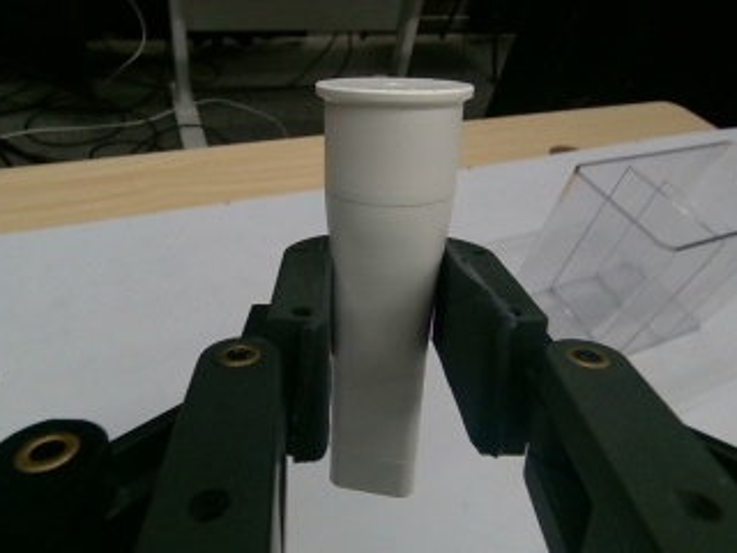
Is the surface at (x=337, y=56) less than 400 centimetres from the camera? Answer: Yes
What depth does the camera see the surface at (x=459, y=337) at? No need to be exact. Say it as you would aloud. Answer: Ten centimetres
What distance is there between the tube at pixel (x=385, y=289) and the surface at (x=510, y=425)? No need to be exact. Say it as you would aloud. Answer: Three centimetres
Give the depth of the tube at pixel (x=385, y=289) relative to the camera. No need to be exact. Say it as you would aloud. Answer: Ten centimetres
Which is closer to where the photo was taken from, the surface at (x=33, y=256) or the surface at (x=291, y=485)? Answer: The surface at (x=291, y=485)
